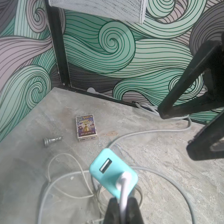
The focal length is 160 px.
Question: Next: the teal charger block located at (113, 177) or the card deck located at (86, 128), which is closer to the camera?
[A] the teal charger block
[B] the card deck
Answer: [A]

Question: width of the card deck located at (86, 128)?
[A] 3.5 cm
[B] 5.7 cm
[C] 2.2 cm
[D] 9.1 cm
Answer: [B]

